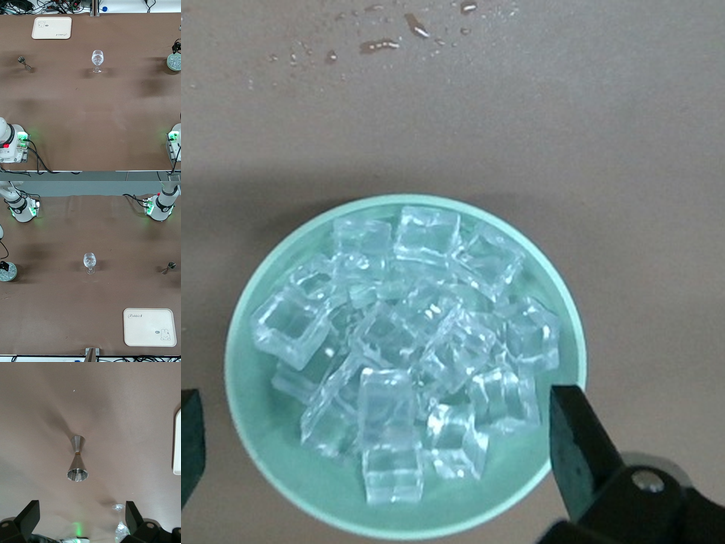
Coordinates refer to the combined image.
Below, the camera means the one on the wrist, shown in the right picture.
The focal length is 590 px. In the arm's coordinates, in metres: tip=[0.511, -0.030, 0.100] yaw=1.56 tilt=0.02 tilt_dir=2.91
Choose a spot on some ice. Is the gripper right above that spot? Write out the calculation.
Ice: at (403, 342)
Spot straight below the gripper: (385, 316)
Gap right in the image: about 0.007 m
Gap up in the image: about -0.012 m
Image right, in the arm's axes = (cos(yaw), sin(yaw)) = (cos(1.56), sin(1.56)) = (0.011, 1.000)
Image up, in the arm's axes = (-sin(yaw), cos(yaw)) = (-1.000, 0.011)
Move = gap right * image right + gap up * image up = 0.007 * (0.011, 1.000) + (-0.012) * (-1.000, 0.011) = (0.012, 0.007) m
Target = tip + move = (0.511, -0.030) + (0.012, 0.007) = (0.523, -0.023) m
Length of the move = sqrt(0.012^2 + 0.007^2) = 0.014 m
Lined up (within 0.02 m)? 0.014 < 0.02, so yes
